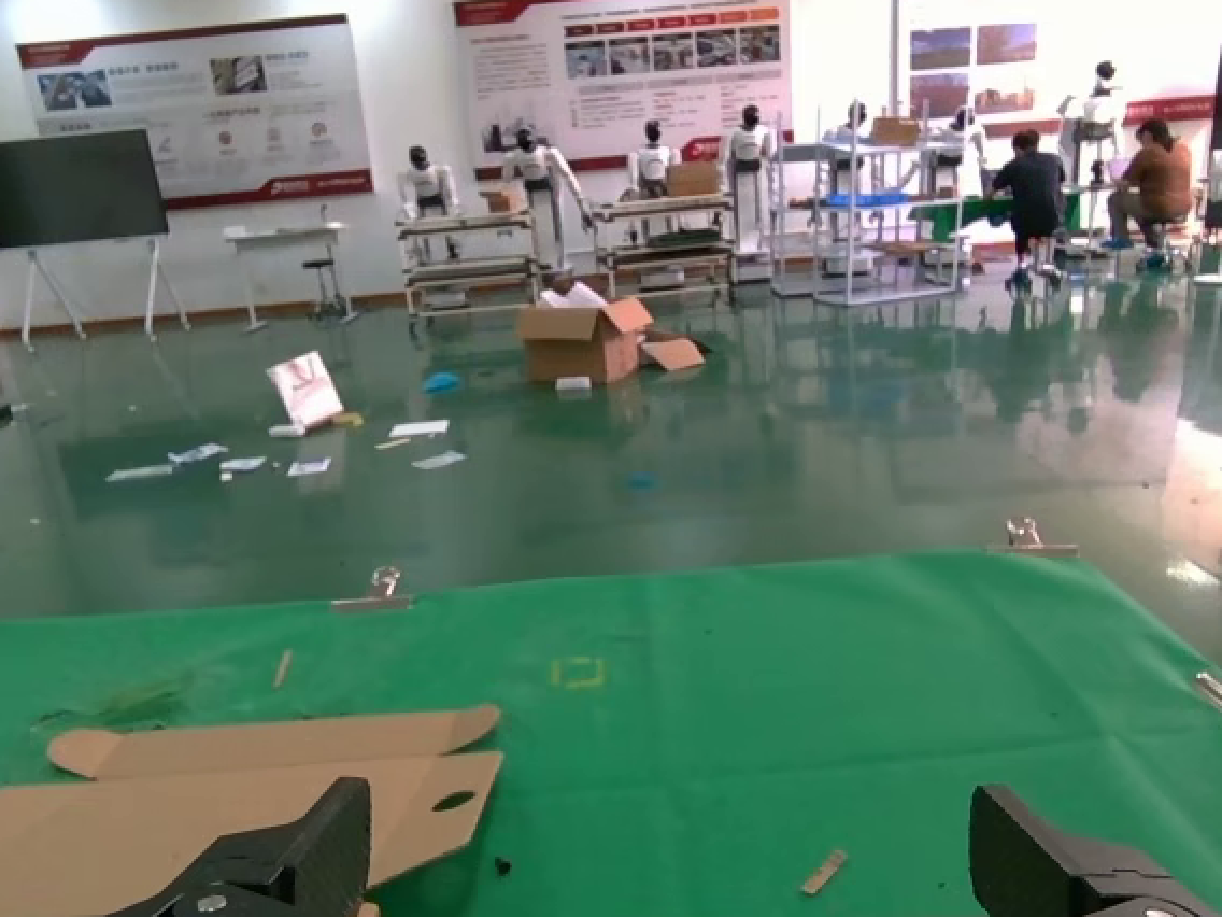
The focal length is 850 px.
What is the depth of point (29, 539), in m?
3.232
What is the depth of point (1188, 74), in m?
6.203
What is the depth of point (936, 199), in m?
6.380
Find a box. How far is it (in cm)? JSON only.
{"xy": [689, 179], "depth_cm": 667.0}
